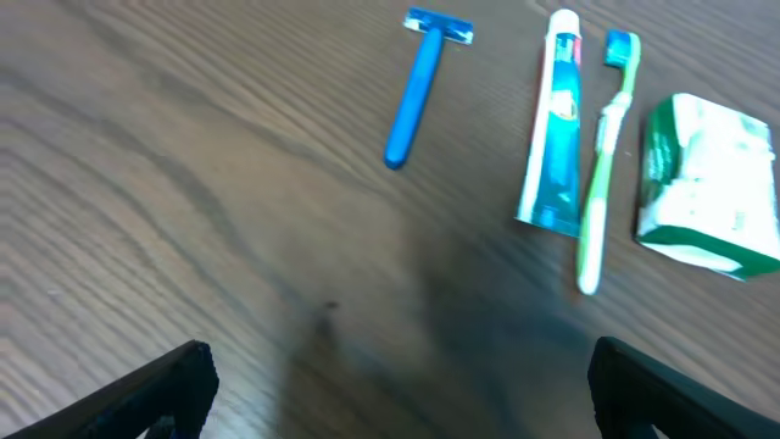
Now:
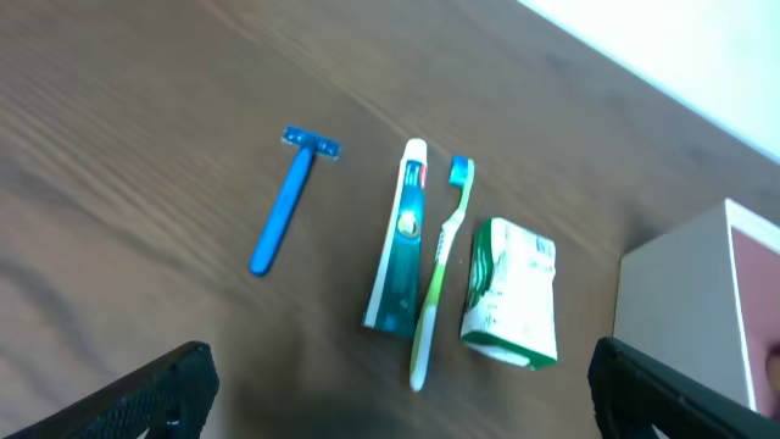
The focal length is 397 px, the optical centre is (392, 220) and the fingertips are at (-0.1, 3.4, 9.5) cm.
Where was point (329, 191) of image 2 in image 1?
[463, 77]
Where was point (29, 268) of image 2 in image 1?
[177, 162]
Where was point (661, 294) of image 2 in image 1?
out of view
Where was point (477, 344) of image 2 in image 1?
[661, 244]
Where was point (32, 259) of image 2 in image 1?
[178, 153]
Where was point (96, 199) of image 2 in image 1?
[229, 96]
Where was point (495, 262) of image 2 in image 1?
[684, 146]
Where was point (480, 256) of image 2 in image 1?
[659, 142]
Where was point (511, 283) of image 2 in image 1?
[711, 168]
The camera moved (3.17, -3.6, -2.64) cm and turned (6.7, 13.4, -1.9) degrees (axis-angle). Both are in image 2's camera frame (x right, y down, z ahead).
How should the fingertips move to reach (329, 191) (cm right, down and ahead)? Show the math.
Match in image 1: (463, 77)
Lens distortion: small
Corrected for the turn = (463, 77) rotated by (-6.7, -13.4, 1.9) degrees = (372, 130)
Shift in y = 130 − 191 = -61 px
Pixels from centre = 130 − 220 = -90 px
Depth = (focal length × move down − pixels from centre × move ahead) ÷ shift = (397 × (-3.6) − (-90) × (-2.64)) ÷ (-61) = (-1429.2 − 237.6) ÷ (-61) = -1666.8 ÷ (-61) = 27.3 cm
Right of the camera = (x − centre x) × depth ÷ focal length = (329 − 392) × 27.3 ÷ 397 = -4.3 cm
Down from the camera = (y − centre y) × depth ÷ focal length = (191 − 220) × 27.3 ÷ 397 = -2.0 cm
From the fingertips = (right, down, depth) − fingertips = (-4.3, -2.0, 27.3) − (-0.1, 3.4, 9.5) = (-4.2, -5.4, 17.8) cm
Would closing now pinch that exact spot? no
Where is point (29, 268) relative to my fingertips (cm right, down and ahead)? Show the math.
Match in image 1: (177, 162)
Lens distortion: small
Corrected for the turn = (177, 162) rotated by (-6.7, -13.4, 1.9) degrees = (42, 193)
Shift in y = 193 − 268 = -75 px
Pixels from centre = 193 − 220 = -27 px
Depth = (focal length × move down − pixels from centre × move ahead) ÷ shift = (397 × (-3.6) − (-27) × (-2.64)) ÷ (-75) = (-1429.2 − 71.28) ÷ (-75) = -1500.48 ÷ (-75) = 20.0 cm
Right of the camera ≈ -18.5 cm
Down from the camera ≈ 2.5 cm
From the fingertips = (right, down, depth) − fingertips = (-18.5, 2.5, 20.0) − (-0.1, 3.4, 9.5) = (-18.4, -0.9, 10.5) cm
Would closing now pinch that exact spot? no
